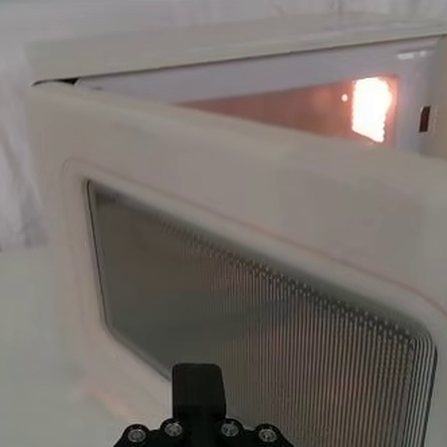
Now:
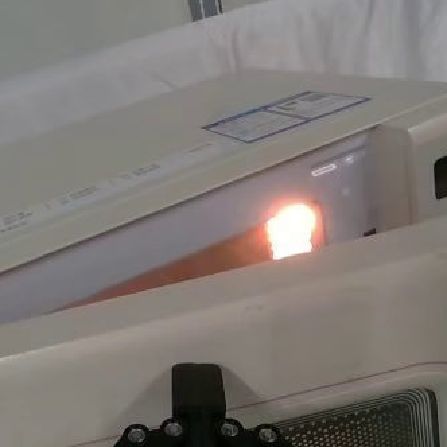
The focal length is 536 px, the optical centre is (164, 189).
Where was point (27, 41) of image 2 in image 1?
out of view
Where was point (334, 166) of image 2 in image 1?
[412, 55]
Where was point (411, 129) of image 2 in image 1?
out of view
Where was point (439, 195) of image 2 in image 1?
out of view
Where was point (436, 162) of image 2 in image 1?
out of view
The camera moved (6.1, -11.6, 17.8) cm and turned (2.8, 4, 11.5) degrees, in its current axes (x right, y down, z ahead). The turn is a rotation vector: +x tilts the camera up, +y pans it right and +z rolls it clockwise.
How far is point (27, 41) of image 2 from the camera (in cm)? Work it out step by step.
In image 1: out of view, so can't triangulate
Estimated depth ≈ 76.8 cm
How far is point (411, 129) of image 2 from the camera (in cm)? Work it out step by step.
In image 1: out of view, so can't triangulate
Estimated depth ≈ 27.7 cm
